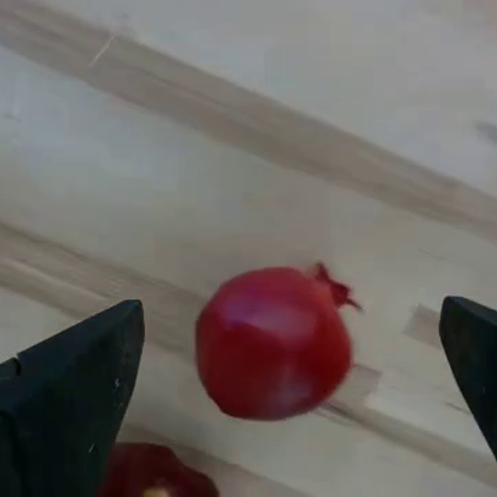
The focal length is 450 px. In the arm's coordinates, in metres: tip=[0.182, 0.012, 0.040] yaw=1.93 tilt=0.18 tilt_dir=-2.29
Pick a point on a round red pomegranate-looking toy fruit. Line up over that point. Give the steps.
Round red pomegranate-looking toy fruit: pixel (274, 343)
Going straight down, the gripper lands at: (304, 303)
Error right in the image ≈ -0.008 m
Error up in the image ≈ -0.009 m
Image right, in the arm's axes = (cos(yaw), sin(yaw)) = (cos(1.93), sin(1.93)) = (-0.352, 0.936)
Image up, in the arm's axes = (-sin(yaw), cos(yaw)) = (-0.936, -0.352)
Move = error right * image right + error up * image up = -0.008 * (-0.352, 0.936) + (-0.009) * (-0.936, -0.352) = (0.011, -0.004) m
Target = tip + move = (0.182, 0.012) + (0.011, -0.004) = (0.193, 0.008) m
Length of the move = sqrt(0.011^2 + (-0.004)^2) = 0.012 m
Lined up to begin with (within 0.02 m)? 0.012 < 0.02, so yes
